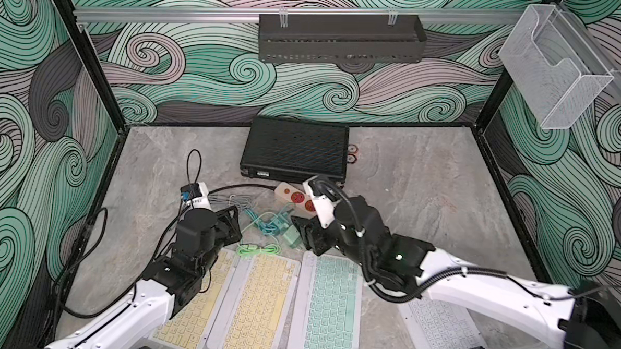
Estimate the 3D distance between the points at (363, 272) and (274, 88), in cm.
72.7
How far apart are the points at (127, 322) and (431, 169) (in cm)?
91.5
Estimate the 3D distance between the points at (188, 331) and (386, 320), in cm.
44.2
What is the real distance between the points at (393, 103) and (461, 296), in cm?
80.4
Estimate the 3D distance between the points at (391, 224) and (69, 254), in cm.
84.3
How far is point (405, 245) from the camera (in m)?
0.61
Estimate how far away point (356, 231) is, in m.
0.57
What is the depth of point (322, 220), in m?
0.69
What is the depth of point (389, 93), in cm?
119.6
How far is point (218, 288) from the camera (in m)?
0.89
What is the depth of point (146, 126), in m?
1.26
